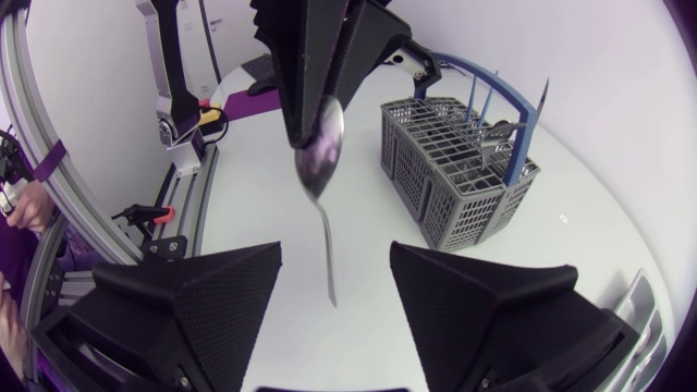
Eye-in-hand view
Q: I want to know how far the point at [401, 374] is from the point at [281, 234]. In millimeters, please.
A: 249 mm
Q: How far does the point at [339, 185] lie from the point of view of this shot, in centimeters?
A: 42.0 cm
